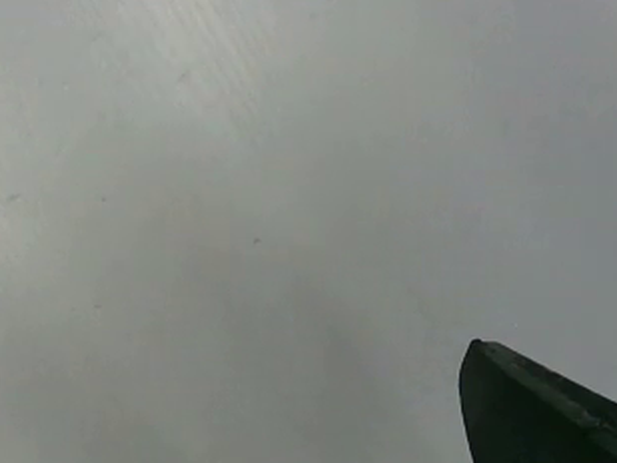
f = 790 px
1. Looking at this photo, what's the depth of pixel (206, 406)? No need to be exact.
0.32 metres
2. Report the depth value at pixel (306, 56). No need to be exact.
0.31 metres
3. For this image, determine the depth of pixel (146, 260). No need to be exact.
0.31 metres
